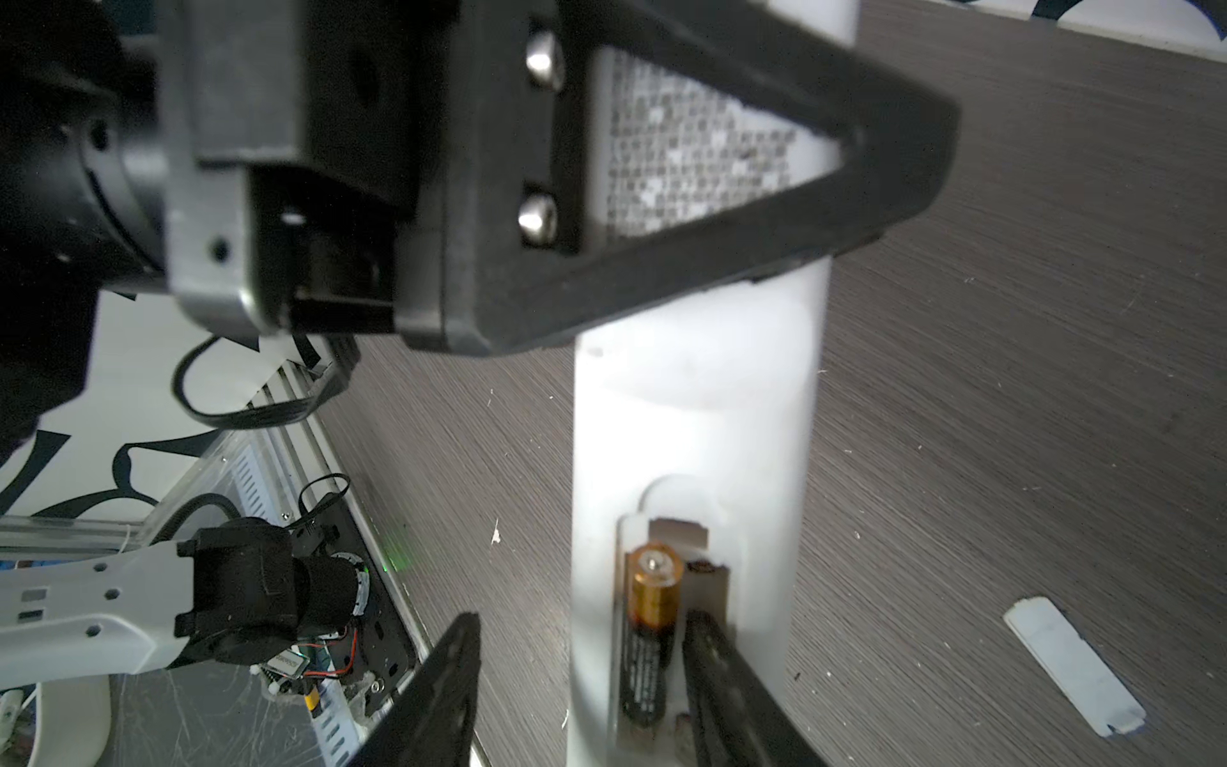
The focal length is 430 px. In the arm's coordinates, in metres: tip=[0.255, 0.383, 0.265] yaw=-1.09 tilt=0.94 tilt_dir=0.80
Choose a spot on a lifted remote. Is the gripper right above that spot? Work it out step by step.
Lifted remote: pixel (697, 411)
Spot straight below the gripper: (581, 634)
Offset right in the picture: about 0.031 m
Offset up in the picture: about 0.038 m
Picture right, in the arm's axes = (cos(yaw), sin(yaw)) = (cos(-1.09), sin(-1.09)) = (0.462, -0.887)
Picture up, in the arm's axes = (-sin(yaw), cos(yaw)) = (0.887, 0.462)
Move = offset right * picture right + offset up * picture up = 0.031 * (0.462, -0.887) + 0.038 * (0.887, 0.462) = (0.048, -0.010) m
Goal = tip + move = (0.255, 0.383) + (0.048, -0.010) = (0.303, 0.373) m
Distance to move = sqrt(0.048^2 + (-0.010)^2) = 0.049 m
Lined up (within 0.02 m)? 0.049 >= 0.02, so no
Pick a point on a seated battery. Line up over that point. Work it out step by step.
Seated battery: pixel (654, 638)
Spot straight below the gripper: (581, 634)
Offset right in the picture: about 0.016 m
Offset up in the picture: about 0.001 m
Picture right, in the arm's axes = (cos(yaw), sin(yaw)) = (cos(-1.09), sin(-1.09)) = (0.462, -0.887)
Picture up, in the arm's axes = (-sin(yaw), cos(yaw)) = (0.887, 0.462)
Move = offset right * picture right + offset up * picture up = 0.016 * (0.462, -0.887) + 0.001 * (0.887, 0.462) = (0.008, -0.014) m
Goal = tip + move = (0.255, 0.383) + (0.008, -0.014) = (0.263, 0.369) m
Distance to move = sqrt(0.008^2 + (-0.014)^2) = 0.016 m
Lined up already (within 0.02 m)? 0.016 < 0.02, so yes
